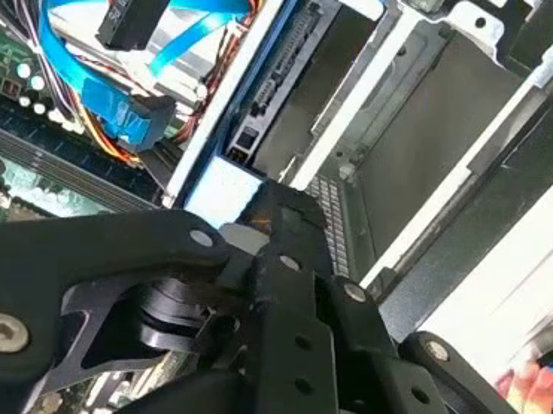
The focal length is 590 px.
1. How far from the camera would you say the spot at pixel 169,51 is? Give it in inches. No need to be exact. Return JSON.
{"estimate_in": 11}
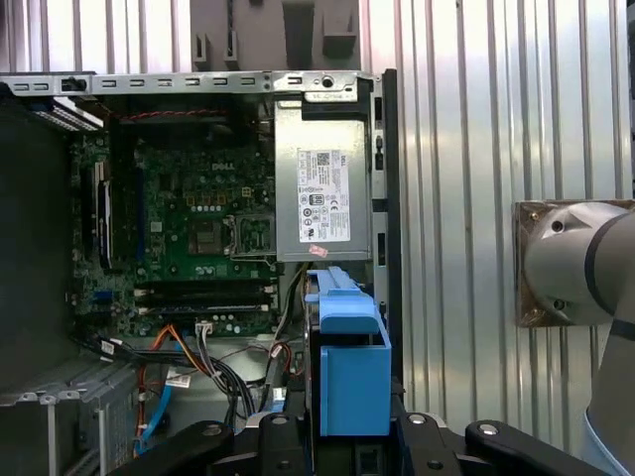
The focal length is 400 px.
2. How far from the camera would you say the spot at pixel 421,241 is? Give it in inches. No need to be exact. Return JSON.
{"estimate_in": 20}
